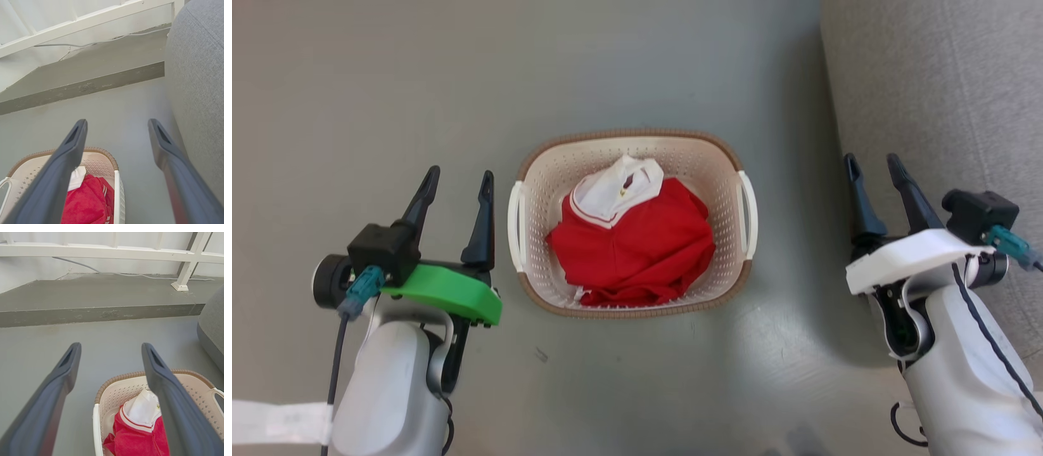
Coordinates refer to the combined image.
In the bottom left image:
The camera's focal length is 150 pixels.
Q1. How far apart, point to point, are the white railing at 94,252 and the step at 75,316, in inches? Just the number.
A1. 9.9

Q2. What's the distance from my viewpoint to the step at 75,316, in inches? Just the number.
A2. 23.4

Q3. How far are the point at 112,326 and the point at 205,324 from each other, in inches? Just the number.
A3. 13.1

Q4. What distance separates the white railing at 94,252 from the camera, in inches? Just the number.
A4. 21.8

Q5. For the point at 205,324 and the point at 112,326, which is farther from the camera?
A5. point at 112,326

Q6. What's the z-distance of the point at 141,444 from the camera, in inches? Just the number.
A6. 12.1

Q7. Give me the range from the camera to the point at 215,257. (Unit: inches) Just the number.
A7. 27.1

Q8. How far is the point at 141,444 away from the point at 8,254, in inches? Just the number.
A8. 26.7

